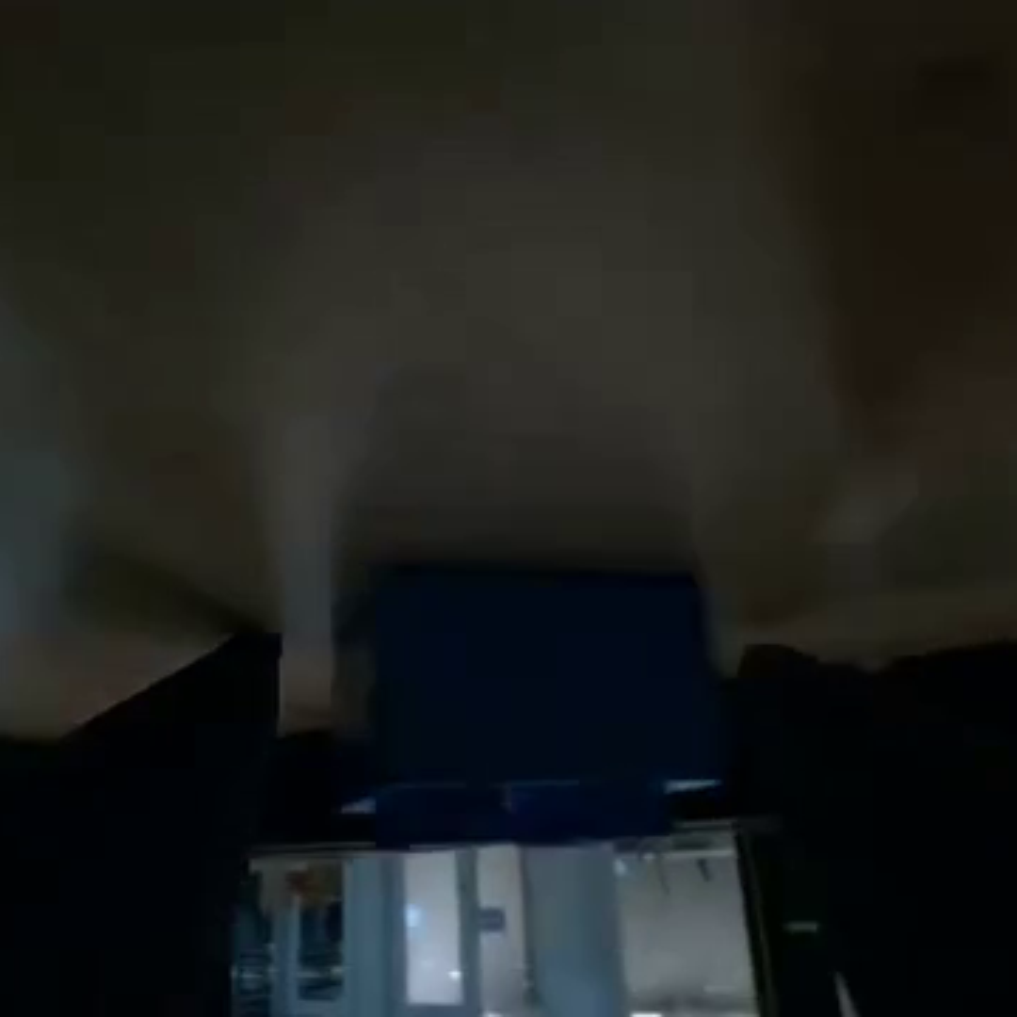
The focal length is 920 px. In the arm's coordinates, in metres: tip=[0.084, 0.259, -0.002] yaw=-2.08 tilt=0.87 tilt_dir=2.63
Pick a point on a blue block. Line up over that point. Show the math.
Blue block: pixel (535, 693)
Where the gripper would land: (520, 671)
Gap right in the picture ≈ -0.001 m
Gap up in the picture ≈ 0.022 m (as if seen from straight overhead; perspective puts the point's pixel below the landing spot)
Picture right, in the arm's axes = (cos(yaw), sin(yaw)) = (cos(-2.08), sin(-2.08)) = (-0.487, -0.873)
Picture up, in the arm's axes = (-sin(yaw), cos(yaw)) = (0.873, -0.487)
Move = gap right · picture right + gap up · picture up = -0.001 · (-0.487, -0.873) + 0.022 · (0.873, -0.487) = (0.020, -0.010) m
New position = tip + move = (0.084, 0.259) + (0.020, -0.010) = (0.104, 0.249) m
Length of the move = √(0.020² + (-0.010)²) = 0.022 m
Already lined up (within 0.02 m)? 0.022 ≥ 0.02, so no
